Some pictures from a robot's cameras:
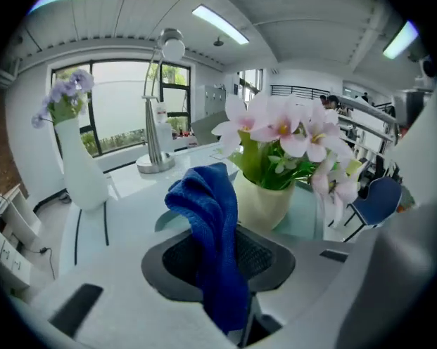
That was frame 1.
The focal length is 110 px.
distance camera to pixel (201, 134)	2.42 m
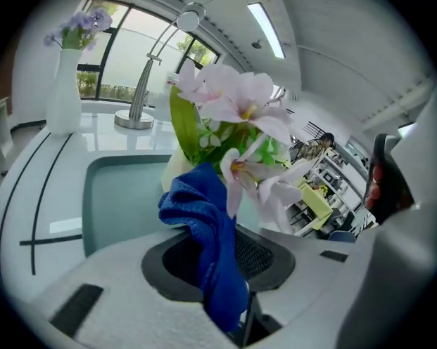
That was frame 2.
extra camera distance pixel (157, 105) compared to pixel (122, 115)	1.52 m
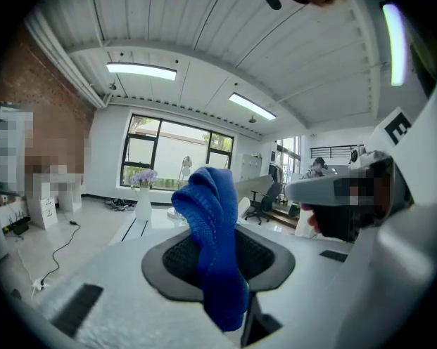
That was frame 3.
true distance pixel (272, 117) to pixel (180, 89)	2.17 m
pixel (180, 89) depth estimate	1.89 m
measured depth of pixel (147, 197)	0.56 m
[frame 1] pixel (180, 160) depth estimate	0.42 m
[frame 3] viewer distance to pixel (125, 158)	2.44 m
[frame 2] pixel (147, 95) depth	1.89 m
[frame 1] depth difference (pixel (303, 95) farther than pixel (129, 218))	4.81 m
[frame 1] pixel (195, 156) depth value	0.46 m
